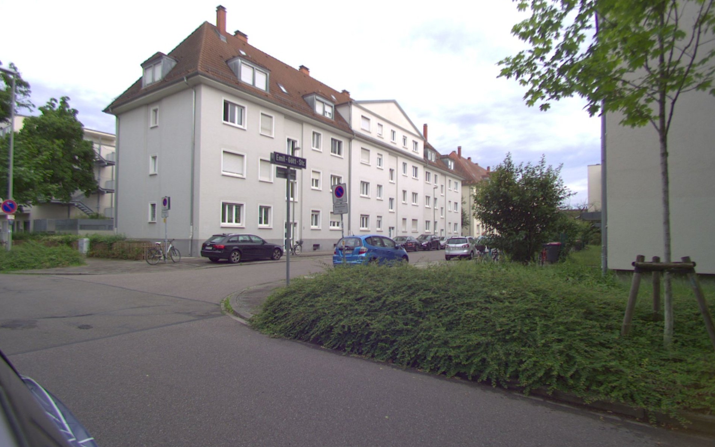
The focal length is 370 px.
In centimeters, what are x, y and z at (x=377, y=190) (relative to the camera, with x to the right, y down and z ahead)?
(204, -323, 3784)

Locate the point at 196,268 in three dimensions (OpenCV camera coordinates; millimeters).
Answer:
(-7274, 1983, 16894)

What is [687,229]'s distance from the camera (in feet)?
30.4

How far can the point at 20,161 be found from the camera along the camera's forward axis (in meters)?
18.7

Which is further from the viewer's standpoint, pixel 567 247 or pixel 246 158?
pixel 246 158

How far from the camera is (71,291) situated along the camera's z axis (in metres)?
9.49

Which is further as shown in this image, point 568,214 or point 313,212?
point 313,212

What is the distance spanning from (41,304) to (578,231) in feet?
86.4

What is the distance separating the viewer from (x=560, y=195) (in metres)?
14.0

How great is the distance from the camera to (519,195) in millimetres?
12423

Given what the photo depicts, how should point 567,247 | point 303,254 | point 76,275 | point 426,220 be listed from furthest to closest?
point 426,220 → point 303,254 → point 567,247 → point 76,275

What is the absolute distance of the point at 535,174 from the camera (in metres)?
12.7

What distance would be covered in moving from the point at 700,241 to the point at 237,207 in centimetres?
2193

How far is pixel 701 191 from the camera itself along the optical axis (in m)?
9.14

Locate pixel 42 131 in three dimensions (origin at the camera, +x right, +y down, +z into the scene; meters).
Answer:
(-21.43, -6.07, 25.14)

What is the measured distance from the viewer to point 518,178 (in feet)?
42.6

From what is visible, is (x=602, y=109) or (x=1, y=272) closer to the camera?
(x=602, y=109)

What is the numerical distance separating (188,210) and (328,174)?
12.4m

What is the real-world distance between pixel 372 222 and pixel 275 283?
79.7ft

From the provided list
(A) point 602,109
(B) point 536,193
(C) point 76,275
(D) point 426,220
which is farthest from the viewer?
(D) point 426,220

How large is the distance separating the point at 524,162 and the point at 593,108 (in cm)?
975

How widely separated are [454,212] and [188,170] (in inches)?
1666

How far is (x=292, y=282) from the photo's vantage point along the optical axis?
12.5m
